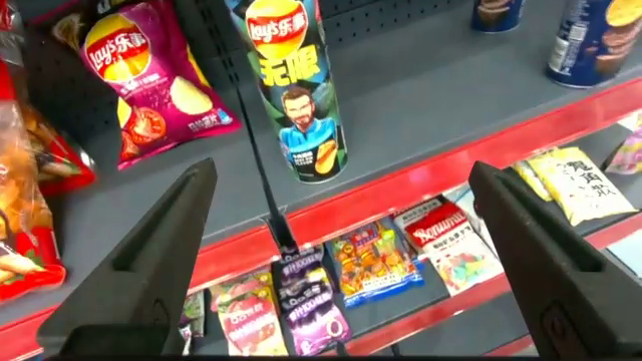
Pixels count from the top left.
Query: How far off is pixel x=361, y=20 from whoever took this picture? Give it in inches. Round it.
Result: 20
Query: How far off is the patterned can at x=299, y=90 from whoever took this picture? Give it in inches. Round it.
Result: 10
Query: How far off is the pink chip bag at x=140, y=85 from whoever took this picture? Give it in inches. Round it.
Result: 15
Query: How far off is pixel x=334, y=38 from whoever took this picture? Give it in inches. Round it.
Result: 21
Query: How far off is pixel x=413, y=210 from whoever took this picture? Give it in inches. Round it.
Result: 30
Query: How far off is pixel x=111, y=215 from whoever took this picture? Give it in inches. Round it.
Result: 15
